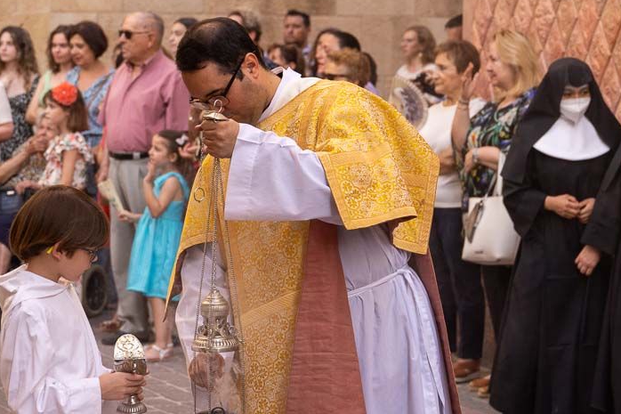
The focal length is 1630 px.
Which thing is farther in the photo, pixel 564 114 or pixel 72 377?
pixel 564 114

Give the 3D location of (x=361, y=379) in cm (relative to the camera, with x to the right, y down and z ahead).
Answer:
(15, 49, 466)

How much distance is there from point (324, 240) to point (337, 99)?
403 mm

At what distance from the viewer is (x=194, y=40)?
4508 mm

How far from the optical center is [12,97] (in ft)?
41.1

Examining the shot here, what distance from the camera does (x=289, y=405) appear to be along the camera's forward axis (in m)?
4.62

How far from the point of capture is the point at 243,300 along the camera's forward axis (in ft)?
15.5

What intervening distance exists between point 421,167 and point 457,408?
0.71 m

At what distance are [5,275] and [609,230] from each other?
4.43m

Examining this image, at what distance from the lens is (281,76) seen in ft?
15.9

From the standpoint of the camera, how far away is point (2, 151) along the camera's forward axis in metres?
12.2

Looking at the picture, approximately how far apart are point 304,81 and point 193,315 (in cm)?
76

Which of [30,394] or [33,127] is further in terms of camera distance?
[33,127]

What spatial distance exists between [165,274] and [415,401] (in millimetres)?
6079

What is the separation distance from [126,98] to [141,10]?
5.45 meters

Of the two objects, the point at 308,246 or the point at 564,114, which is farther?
the point at 564,114

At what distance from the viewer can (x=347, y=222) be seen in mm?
4426

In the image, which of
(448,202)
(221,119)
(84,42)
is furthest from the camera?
(84,42)

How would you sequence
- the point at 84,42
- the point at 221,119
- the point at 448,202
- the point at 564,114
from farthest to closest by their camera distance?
1. the point at 84,42
2. the point at 448,202
3. the point at 564,114
4. the point at 221,119

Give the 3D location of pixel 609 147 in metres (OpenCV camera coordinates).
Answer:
(1.55, -0.31, 8.58)

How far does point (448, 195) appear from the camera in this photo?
10.2 metres

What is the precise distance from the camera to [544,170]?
8604 mm

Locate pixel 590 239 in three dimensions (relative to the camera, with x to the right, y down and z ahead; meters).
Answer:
(1.42, 0.17, 8.41)
